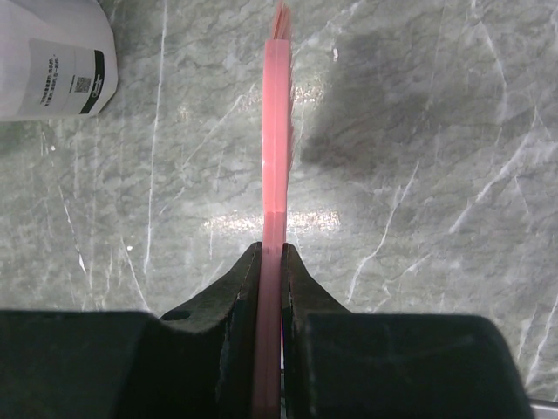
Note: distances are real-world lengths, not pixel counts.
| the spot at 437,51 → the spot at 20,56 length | 28.8 cm |
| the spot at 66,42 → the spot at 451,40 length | 28.5 cm |
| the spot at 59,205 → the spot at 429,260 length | 40.6 cm |
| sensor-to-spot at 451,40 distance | 22.3 cm |
